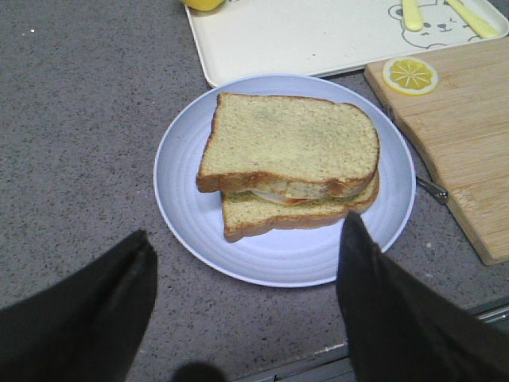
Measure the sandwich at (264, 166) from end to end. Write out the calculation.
Real span ≈ 13.7 cm
Edge pixels: (200, 166), (377, 166)
Span in the image = 377 − 200 = 177 px
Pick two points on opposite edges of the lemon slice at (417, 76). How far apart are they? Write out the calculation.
Real span ≈ 5.8 cm
Edge pixels: (382, 76), (437, 76)
Span in the image = 437 − 382 = 55 px
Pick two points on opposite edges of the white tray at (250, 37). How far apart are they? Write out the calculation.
Real span ≈ 33.5 cm
Edge pixels: (197, 46), (462, 20)
Span in the image = √((462 − 197)² + (46 − 20)²) = 266 px
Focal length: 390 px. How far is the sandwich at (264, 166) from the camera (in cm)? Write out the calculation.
Depth = focal length × real span ÷ span in the image = 390 × 13.7 ÷ 177 = 30.2 cm
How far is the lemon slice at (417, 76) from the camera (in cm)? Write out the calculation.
Depth = focal length × real span ÷ span in the image = 390 × 5.8 ÷ 55 = 41.1 cm
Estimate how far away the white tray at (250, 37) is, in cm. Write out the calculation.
Depth = focal length × real span ÷ span in the image = 390 × 33.5 ÷ 266 = 49.1 cm
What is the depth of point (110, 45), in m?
0.488
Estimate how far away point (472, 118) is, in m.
0.384
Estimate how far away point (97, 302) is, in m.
0.078
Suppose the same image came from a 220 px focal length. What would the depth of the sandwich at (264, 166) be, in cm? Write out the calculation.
Depth = focal length × real span ÷ span in the image = 220 × 13.7 ÷ 177 = 17.0 cm
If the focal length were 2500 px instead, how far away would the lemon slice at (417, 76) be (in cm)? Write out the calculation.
Depth = focal length × real span ÷ span in the image = 2500 × 5.8 ÷ 55 = 263.6 cm
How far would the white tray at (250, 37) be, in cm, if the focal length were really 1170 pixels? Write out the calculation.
Depth = focal length × real span ÷ span in the image = 1170 × 33.5 ÷ 266 = 147.3 cm
